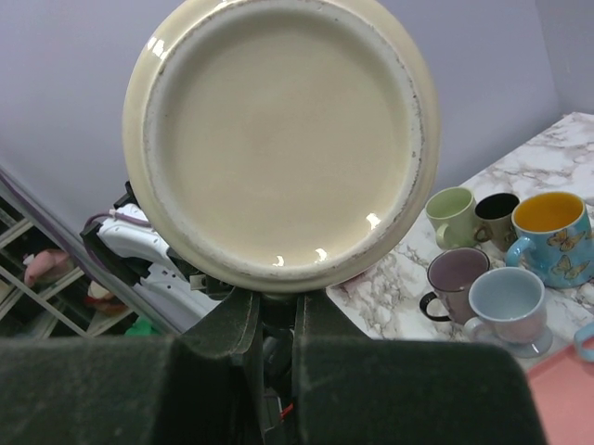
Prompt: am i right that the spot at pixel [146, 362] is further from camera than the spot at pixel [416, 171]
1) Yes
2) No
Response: 2)

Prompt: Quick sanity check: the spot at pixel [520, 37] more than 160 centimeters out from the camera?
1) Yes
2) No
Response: 2)

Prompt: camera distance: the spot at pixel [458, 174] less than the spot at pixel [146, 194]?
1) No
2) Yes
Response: 1)

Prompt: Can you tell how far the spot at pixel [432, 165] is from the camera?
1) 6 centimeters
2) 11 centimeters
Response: 2)

